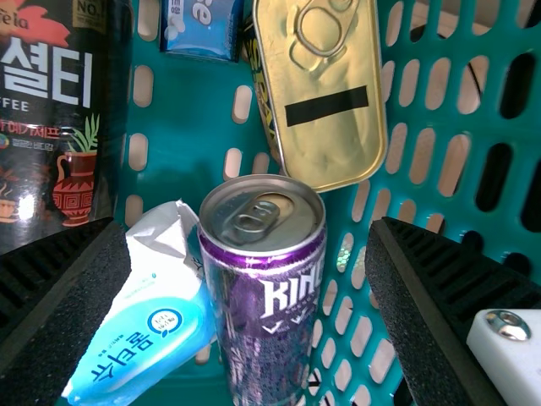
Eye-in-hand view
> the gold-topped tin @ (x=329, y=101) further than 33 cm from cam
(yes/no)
no
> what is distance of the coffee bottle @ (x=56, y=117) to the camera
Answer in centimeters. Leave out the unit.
11.9
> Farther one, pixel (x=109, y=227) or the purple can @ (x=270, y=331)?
purple can @ (x=270, y=331)
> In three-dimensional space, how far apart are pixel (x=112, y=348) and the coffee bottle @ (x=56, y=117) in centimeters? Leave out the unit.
12.8
